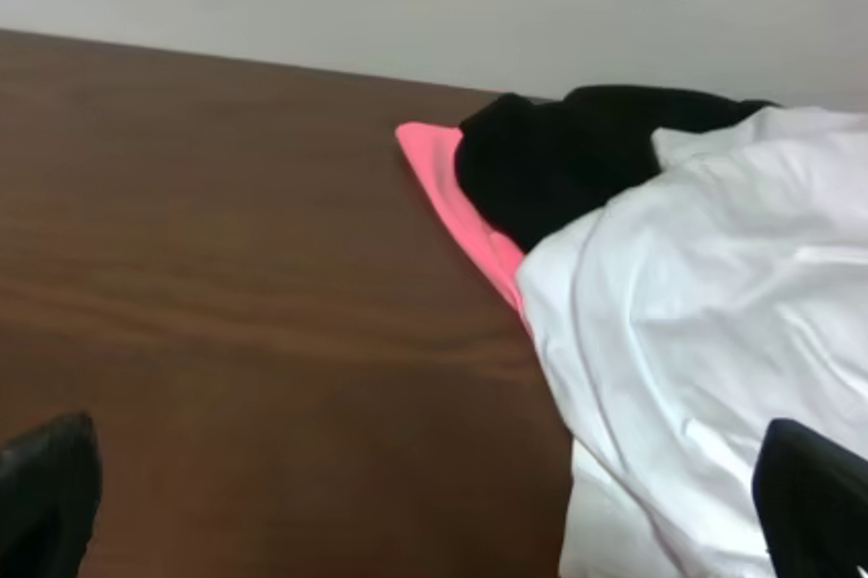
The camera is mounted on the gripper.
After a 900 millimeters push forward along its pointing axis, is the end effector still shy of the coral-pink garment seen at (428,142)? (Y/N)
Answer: N
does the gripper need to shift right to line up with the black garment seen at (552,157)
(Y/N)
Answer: Y
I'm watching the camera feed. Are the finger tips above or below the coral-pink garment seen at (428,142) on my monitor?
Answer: below
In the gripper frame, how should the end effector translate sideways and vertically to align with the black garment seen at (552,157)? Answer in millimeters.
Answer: right 80 millimeters and down 69 millimeters
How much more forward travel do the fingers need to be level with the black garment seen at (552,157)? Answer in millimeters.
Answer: 343 millimeters
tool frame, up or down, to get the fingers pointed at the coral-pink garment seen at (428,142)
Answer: down
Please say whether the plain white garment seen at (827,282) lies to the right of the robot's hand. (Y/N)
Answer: Y
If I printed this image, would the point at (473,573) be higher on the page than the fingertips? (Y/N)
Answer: N
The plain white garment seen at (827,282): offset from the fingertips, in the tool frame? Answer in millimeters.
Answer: right 239 millimeters, down 125 millimeters and forward 278 millimeters
